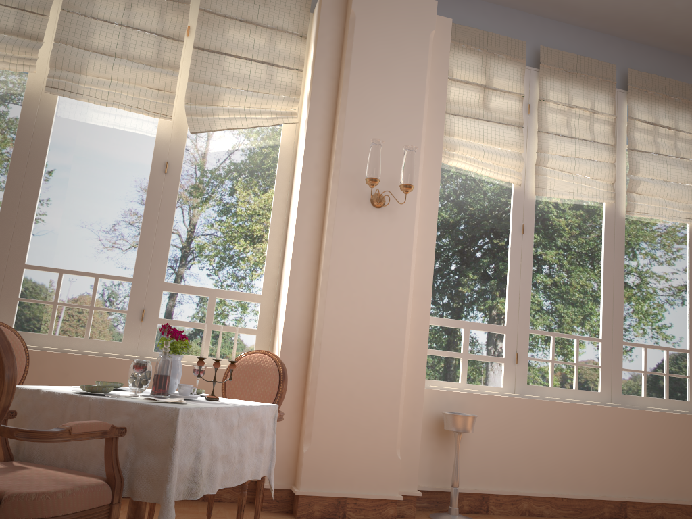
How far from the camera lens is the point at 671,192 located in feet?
16.4

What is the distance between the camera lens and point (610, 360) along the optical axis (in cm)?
469

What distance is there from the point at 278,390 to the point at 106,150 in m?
1.99

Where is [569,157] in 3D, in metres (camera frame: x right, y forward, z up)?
(1.80, 4.82, 0.88)

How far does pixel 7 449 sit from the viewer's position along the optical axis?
2.11 metres

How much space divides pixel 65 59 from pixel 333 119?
172 cm

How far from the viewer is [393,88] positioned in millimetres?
3983

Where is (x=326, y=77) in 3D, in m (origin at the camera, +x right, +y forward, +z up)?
(-0.13, 4.03, 1.27)

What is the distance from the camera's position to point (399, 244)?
3.83 m

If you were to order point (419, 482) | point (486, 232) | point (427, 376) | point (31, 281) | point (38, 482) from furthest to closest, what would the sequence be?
1. point (486, 232)
2. point (427, 376)
3. point (419, 482)
4. point (31, 281)
5. point (38, 482)

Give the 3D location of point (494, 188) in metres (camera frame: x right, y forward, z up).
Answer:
(1.15, 4.65, 0.61)

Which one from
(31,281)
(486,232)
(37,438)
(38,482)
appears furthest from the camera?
(486,232)

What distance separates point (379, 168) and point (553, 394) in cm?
226

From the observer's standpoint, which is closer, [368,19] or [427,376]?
[368,19]

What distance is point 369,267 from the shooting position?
376cm

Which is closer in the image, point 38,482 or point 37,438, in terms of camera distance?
point 37,438

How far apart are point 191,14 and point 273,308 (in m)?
2.15

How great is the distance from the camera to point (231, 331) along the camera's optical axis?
13.0 feet

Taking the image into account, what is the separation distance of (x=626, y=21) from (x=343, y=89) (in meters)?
2.80

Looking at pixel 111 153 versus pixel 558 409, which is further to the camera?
pixel 558 409

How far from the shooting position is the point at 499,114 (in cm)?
470

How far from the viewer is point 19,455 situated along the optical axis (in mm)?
2166

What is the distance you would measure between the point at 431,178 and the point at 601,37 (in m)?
2.45
